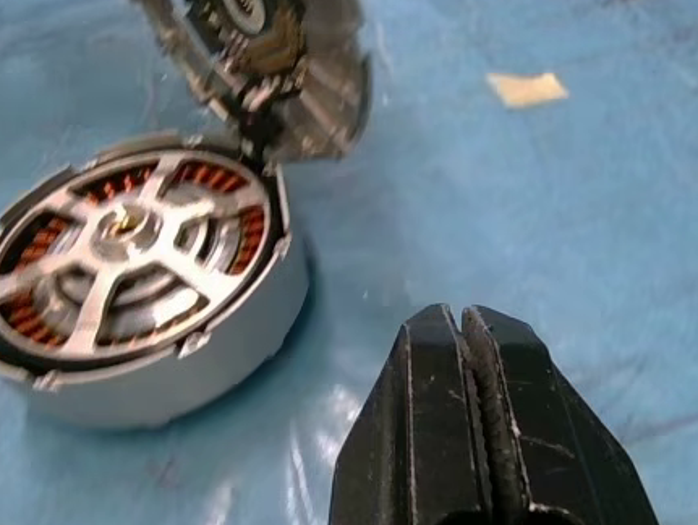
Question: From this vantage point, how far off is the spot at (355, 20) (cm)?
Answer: About 13.9 centimeters

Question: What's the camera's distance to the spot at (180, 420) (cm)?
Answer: About 18.0 centimeters

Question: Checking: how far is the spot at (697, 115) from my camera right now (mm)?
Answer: About 221 millimeters

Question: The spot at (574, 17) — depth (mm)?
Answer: About 282 millimeters

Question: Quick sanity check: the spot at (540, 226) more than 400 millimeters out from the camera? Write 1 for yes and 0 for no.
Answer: 0

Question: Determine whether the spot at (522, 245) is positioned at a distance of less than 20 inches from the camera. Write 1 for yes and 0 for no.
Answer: 1

